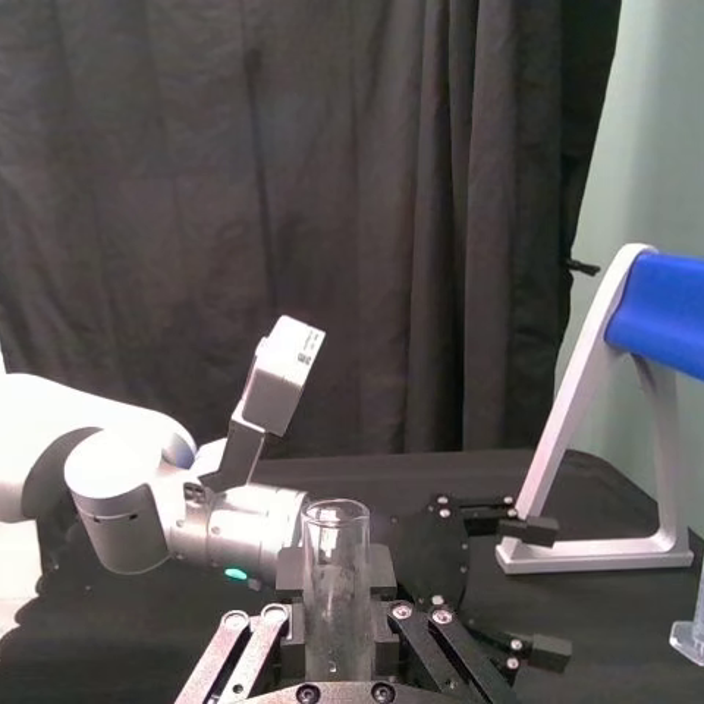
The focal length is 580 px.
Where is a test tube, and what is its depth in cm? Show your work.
Pixel: (336, 580)
Edge pixels: (302, 591), (370, 589)
Span in the image = sqrt((370 - 302)^2 + (591 - 589)^2) = 68 px
Actual span: about 1.7 cm
Distance = focal length * actual span / span in the image = 580 * 1.7 / 68 = 14.5 cm
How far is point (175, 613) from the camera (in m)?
0.463
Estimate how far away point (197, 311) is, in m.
1.207
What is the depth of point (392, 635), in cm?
14.5
